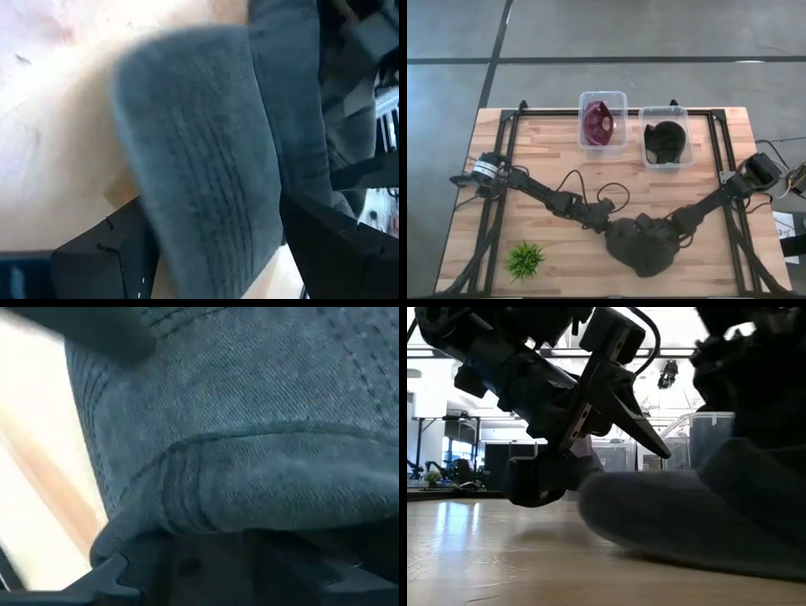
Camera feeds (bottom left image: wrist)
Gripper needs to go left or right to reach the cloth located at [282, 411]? The answer is right.
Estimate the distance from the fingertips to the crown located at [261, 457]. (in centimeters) I'd put it at 4.1 centimeters.
